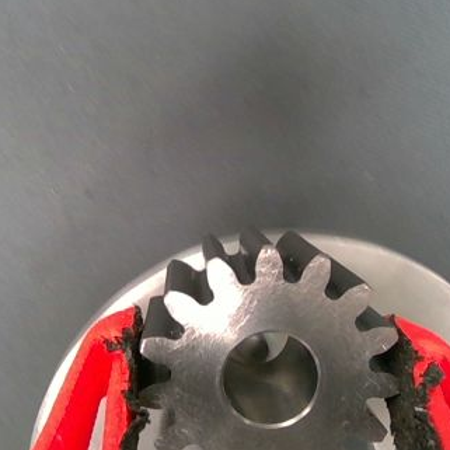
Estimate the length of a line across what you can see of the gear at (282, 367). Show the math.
Physical span ≈ 3.4 cm
Endpoints: (163, 367), (379, 367)
Span in pixels = 379 - 163 = 216 px
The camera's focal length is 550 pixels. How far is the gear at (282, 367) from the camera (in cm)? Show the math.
Depth = focal length * physical span / span in pixels = 550 * 3.4 / 216 = 8.7 cm
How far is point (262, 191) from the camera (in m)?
0.136
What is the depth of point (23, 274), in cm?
13.4
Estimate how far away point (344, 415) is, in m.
0.085
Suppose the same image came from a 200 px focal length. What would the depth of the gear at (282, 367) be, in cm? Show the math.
Depth = focal length * physical span / span in pixels = 200 * 3.4 / 216 = 3.1 cm
